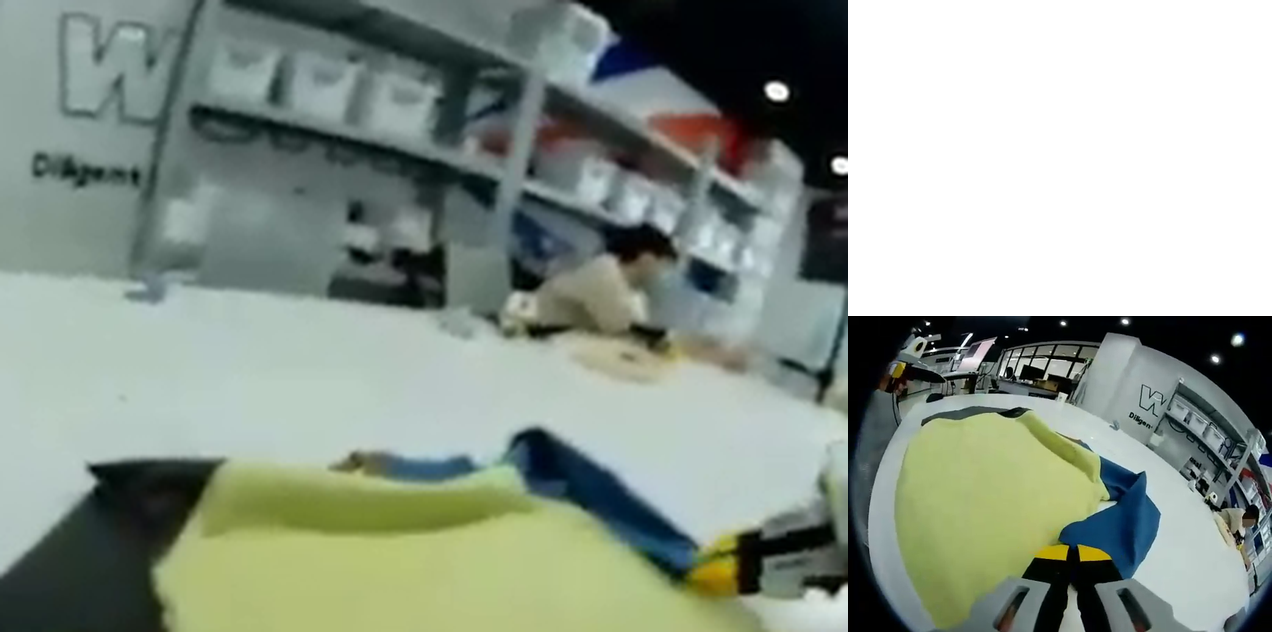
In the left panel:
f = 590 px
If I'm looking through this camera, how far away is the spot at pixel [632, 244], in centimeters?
209.6 centimeters
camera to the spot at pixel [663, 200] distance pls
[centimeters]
344.1 centimeters
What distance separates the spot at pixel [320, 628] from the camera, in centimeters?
26.8 centimeters
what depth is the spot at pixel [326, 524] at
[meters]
0.369 meters
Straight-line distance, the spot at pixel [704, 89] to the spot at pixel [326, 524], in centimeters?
519.0 centimeters
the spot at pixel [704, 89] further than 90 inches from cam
yep
